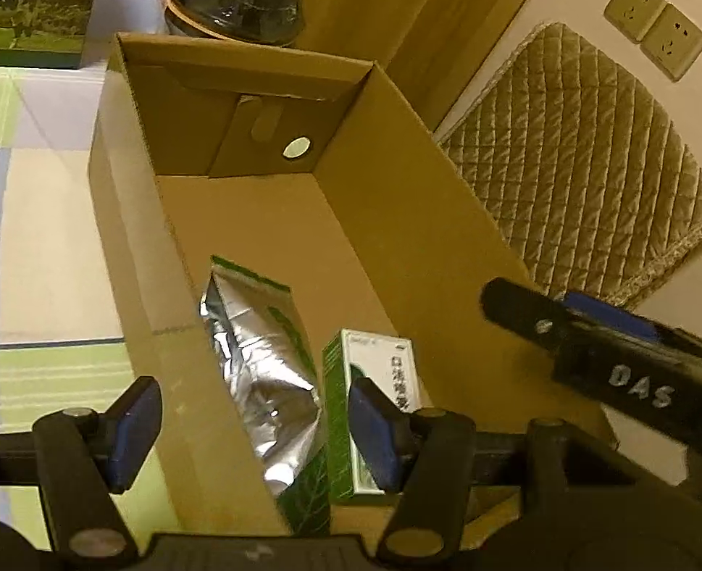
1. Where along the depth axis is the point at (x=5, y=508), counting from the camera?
About 22.1 centimeters from the camera.
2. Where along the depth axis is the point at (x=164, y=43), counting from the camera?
About 30.0 centimeters from the camera.
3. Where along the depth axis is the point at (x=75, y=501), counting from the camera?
About 6.5 centimeters from the camera.
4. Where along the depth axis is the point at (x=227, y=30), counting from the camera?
About 40.8 centimeters from the camera.
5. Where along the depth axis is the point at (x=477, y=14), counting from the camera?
About 80.1 centimeters from the camera.
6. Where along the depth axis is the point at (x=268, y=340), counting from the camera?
About 31.4 centimeters from the camera.
